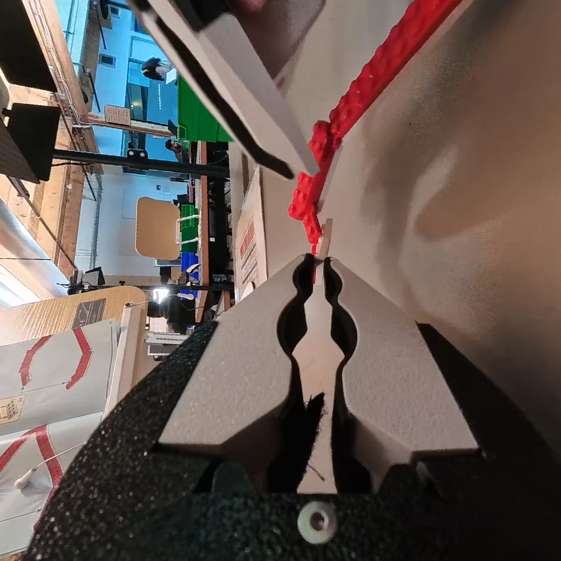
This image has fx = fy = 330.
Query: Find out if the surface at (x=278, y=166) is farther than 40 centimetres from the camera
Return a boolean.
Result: False
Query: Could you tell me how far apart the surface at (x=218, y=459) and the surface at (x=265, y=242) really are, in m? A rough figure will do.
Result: ~0.36 metres.
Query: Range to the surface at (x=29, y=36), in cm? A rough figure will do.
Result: ~60 centimetres.
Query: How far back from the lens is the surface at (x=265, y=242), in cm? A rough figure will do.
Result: ~41 centimetres.
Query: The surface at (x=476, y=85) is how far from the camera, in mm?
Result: ~114 millimetres.
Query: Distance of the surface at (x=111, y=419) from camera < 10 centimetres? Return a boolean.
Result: True
